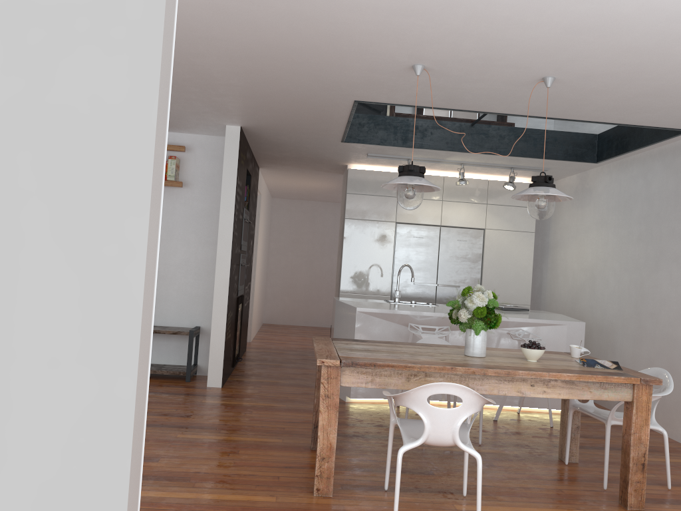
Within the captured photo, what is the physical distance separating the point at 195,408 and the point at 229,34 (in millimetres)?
2914

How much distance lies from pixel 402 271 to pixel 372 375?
4.18 meters

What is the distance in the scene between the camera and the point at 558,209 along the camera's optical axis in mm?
7343

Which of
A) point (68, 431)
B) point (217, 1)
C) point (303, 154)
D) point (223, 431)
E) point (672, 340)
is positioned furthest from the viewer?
point (303, 154)

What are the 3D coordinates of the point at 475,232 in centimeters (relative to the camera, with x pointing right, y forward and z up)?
(168, 736, 29)

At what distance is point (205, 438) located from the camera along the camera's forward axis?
4018mm

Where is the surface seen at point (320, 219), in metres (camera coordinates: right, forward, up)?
(-0.41, 11.83, 0.71)

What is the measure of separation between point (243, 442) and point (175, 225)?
2.88 metres

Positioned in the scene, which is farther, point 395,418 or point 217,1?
point 395,418

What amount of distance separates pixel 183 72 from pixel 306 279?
310 inches

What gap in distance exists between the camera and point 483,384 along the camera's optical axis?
3218mm

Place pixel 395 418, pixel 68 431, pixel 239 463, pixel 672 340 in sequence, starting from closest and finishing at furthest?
pixel 68 431, pixel 395 418, pixel 239 463, pixel 672 340

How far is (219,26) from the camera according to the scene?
3269 mm

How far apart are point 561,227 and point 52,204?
6861 mm

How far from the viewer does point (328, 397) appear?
3.15 metres

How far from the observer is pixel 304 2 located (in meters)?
2.90

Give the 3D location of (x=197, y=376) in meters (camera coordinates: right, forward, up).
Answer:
(-1.47, 6.08, -1.25)

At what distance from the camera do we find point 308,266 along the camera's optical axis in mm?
11800

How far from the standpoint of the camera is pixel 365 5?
2.88 meters

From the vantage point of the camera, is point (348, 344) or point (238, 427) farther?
point (238, 427)

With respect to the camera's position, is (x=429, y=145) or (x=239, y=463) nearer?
(x=239, y=463)

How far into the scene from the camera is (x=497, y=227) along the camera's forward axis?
7366 mm

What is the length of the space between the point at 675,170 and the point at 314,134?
10.7 ft
